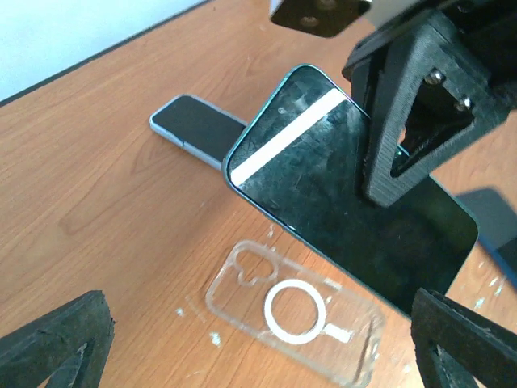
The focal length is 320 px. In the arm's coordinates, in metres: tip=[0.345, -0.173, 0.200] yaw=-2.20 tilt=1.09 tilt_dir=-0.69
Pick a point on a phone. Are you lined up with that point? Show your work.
Phone: at (189, 121)
Spot straight below the gripper: (233, 385)
Gap right in the picture ≈ -0.069 m
Gap up in the picture ≈ 0.281 m
Picture right, in the arm's axes = (cos(yaw), sin(yaw)) = (cos(-2.20), sin(-2.20)) = (-0.589, -0.808)
Picture up, in the arm's axes = (-sin(yaw), cos(yaw)) = (0.808, -0.589)
Move = gap right · picture right + gap up · picture up = -0.069 · (-0.589, -0.808) + 0.281 · (0.808, -0.589) = (0.268, -0.110) m
Target = tip + move = (0.345, -0.173) + (0.268, -0.110) = (0.613, -0.283) m
Length of the move = √(0.268² + (-0.110)²) = 0.290 m
Lined up (within 0.02 m)? 0.290 ≥ 0.02, so no
